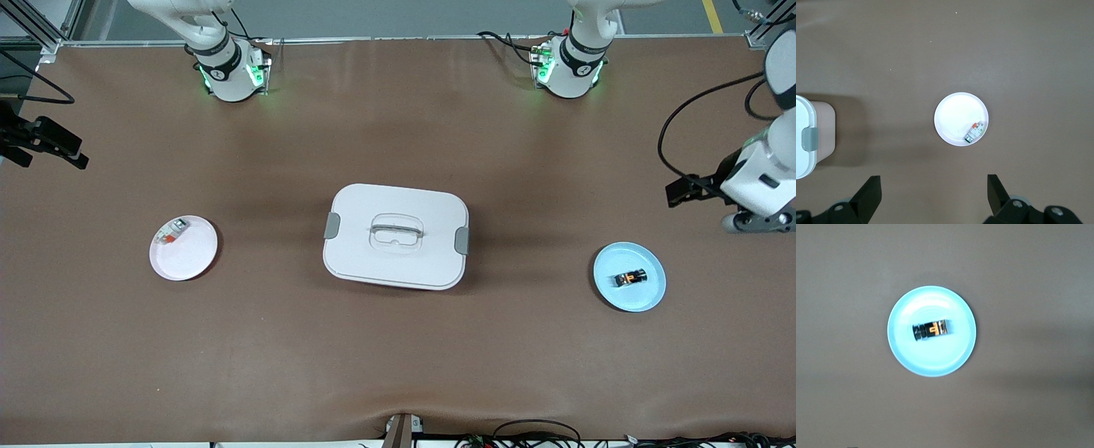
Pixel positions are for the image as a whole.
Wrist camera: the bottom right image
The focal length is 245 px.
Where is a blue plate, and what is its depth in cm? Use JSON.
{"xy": [904, 344], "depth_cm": 52.2}
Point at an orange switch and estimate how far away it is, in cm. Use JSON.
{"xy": [930, 329], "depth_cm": 48.1}
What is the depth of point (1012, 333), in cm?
50.1
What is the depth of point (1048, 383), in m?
0.52
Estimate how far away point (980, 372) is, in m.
0.53
